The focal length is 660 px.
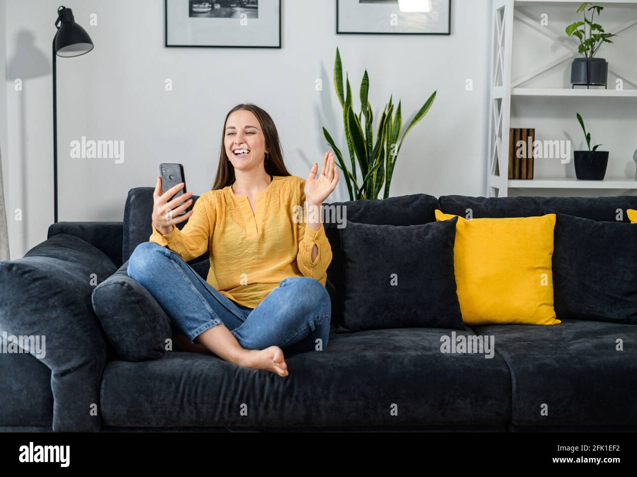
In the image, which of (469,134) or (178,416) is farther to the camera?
(469,134)

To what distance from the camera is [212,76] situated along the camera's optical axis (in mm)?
3306

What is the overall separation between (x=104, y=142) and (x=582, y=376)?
249cm

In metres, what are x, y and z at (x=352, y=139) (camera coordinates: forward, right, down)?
(3.09, 0.16, -0.47)

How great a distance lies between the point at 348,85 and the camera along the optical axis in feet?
9.89

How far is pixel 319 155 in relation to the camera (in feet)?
11.1

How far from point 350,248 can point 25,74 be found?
6.62 feet

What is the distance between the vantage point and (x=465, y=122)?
339 cm

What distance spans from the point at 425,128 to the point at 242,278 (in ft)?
5.36

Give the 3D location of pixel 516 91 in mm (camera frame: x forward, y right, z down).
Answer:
(3126, 938, -700)

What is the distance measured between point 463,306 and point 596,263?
50cm

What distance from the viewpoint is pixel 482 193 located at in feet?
11.3

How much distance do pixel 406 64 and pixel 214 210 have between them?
1.59 m

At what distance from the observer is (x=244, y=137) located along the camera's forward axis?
221 cm

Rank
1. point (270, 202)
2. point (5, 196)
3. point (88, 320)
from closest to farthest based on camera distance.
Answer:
1. point (88, 320)
2. point (270, 202)
3. point (5, 196)

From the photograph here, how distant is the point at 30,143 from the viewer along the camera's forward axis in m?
3.30

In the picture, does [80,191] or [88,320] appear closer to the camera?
[88,320]

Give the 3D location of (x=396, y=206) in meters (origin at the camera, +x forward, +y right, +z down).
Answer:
(2.46, 0.29, -0.12)

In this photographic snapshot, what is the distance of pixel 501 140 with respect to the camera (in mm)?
3208

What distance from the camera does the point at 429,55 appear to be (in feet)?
10.9

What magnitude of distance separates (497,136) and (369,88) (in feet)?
2.23

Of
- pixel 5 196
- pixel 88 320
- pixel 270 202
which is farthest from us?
pixel 5 196

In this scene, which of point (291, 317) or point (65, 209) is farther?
point (65, 209)
